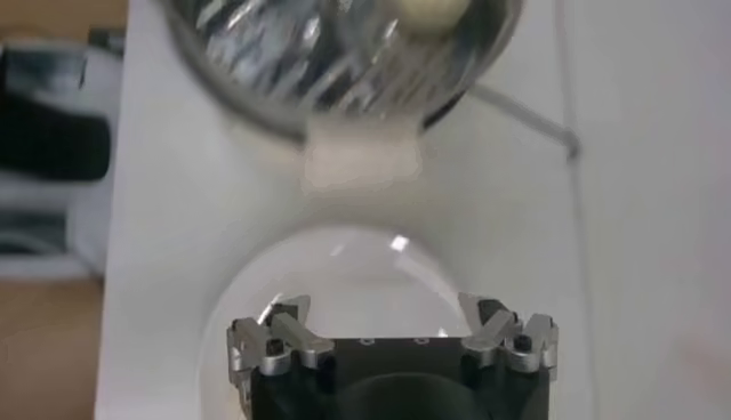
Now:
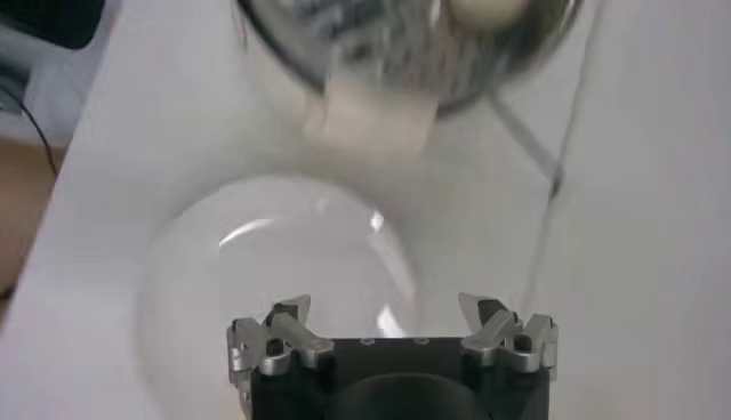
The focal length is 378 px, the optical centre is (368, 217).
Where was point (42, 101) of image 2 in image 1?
[82, 235]
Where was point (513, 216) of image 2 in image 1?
[540, 196]
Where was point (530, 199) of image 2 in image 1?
[551, 173]
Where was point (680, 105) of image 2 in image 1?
[673, 28]
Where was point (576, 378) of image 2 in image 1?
[670, 340]
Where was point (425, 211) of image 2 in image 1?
[450, 221]
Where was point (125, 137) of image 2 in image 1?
[151, 246]
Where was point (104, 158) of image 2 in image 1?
[139, 270]
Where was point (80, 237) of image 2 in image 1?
[138, 351]
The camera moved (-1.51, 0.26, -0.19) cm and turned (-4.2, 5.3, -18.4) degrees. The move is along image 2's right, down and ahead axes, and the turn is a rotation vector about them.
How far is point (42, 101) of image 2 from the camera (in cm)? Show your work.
In image 1: (82, 235)
Lens distortion: small
Without the rotation = (82, 235) rotated by (4.2, -5.3, 18.4) degrees = (35, 103)
Shift in x = 35 − 42 = -7 px, too small to triangulate
Depth ≈ 79.2 cm
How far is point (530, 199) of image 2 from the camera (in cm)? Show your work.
In image 1: (551, 173)
Lens distortion: small
Without the rotation = (551, 173) rotated by (4.2, -5.3, 18.4) degrees = (520, 200)
Shift in x = 520 − 530 = -10 px
Pixels from centre = 520 − 368 = 152 px
Depth = (focal length × move right − pixels from centre × move ahead) / shift = (378 × (-1.51) − 152 × (-0.19)) / (-10) = (-570.78 − (-28.88)) / (-10) = -541.9 / (-10) = 54.2 cm
